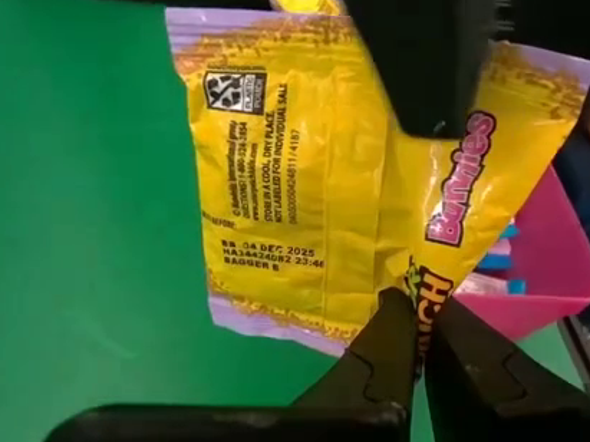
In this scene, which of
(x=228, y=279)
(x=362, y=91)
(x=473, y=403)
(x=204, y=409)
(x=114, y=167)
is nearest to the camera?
(x=204, y=409)

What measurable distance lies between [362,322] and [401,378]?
4.6 centimetres

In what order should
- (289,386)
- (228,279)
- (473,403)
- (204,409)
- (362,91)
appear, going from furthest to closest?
(289,386) → (228,279) → (362,91) → (473,403) → (204,409)

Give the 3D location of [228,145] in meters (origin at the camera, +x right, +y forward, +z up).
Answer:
(-0.014, 0.106, 0.017)

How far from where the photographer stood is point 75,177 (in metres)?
0.313

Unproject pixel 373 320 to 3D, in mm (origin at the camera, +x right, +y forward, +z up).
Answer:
(15, 85, -19)

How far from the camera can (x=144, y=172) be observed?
32.3 centimetres

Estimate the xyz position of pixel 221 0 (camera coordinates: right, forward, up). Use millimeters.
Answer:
(-67, 451, 206)

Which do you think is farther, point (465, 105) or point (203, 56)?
point (203, 56)

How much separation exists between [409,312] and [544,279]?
0.723 feet

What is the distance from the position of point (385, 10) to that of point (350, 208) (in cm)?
4.2

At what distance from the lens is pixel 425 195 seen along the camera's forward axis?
0.296ft

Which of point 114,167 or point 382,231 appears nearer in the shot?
point 382,231

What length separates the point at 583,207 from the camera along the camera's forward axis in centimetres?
54.9

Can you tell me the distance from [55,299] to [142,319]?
0.046m

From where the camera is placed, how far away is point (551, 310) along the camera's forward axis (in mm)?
223

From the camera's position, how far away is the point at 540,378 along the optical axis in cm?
6.0

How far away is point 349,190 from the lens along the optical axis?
0.325 feet

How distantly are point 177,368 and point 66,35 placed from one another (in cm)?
30.1

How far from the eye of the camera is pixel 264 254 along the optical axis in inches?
4.46

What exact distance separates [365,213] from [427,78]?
0.118 feet

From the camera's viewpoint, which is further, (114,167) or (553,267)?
(114,167)

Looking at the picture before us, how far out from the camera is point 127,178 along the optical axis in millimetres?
318
